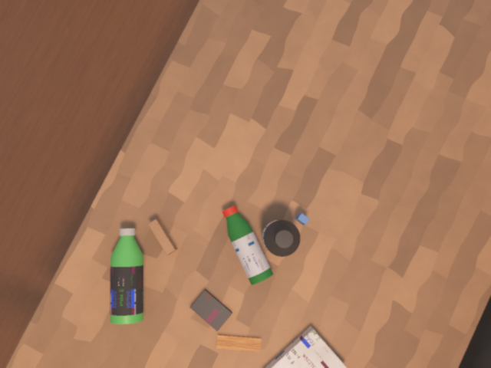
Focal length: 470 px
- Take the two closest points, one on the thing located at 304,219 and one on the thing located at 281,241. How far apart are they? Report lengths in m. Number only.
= 0.016
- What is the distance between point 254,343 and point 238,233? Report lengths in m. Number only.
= 0.220
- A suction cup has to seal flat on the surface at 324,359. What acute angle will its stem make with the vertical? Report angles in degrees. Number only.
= 0
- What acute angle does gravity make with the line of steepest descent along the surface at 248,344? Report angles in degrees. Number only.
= 90
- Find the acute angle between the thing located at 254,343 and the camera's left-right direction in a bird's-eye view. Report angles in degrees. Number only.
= 5
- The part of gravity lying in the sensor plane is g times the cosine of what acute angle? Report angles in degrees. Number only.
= 85
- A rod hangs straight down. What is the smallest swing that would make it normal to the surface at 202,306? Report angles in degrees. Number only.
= 0
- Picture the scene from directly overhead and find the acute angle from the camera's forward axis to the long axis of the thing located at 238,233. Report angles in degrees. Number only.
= 25
